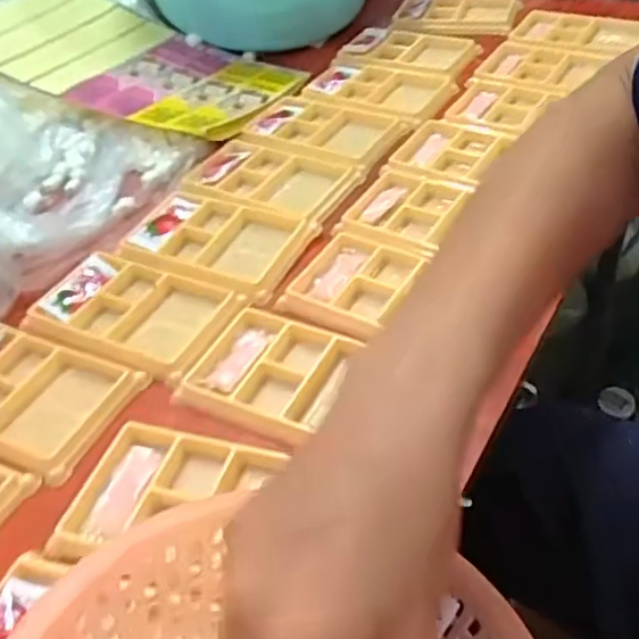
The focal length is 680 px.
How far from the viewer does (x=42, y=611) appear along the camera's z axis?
22.0 cm

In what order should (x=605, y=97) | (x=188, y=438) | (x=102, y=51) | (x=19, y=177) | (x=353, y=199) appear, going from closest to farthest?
1. (x=605, y=97)
2. (x=188, y=438)
3. (x=353, y=199)
4. (x=19, y=177)
5. (x=102, y=51)

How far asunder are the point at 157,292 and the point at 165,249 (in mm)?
52

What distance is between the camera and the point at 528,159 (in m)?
0.285

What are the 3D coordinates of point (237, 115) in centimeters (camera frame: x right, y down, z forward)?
(-7.1, -18.1, 60.5)

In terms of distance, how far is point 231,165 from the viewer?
0.561 metres

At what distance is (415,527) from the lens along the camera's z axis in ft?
0.664

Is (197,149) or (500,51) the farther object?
(500,51)

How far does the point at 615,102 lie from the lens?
0.284 metres

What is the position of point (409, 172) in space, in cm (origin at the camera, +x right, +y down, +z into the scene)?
(7.2, -11.6, 52.2)

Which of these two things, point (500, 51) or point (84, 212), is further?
point (500, 51)

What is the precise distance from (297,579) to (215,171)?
16.42 inches

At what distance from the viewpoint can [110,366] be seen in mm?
434

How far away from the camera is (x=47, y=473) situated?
38.9cm

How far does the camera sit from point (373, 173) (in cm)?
54.6

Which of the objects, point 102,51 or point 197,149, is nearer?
point 197,149

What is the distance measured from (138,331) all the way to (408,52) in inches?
15.84

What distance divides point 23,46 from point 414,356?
0.611 m

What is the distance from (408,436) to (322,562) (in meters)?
0.045

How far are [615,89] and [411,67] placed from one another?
1.247 feet

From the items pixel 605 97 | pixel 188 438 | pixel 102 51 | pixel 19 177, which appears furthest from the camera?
pixel 102 51

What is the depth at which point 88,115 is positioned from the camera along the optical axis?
62.6 centimetres

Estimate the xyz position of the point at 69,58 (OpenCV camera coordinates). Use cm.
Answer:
(-23.6, -25.1, 67.2)
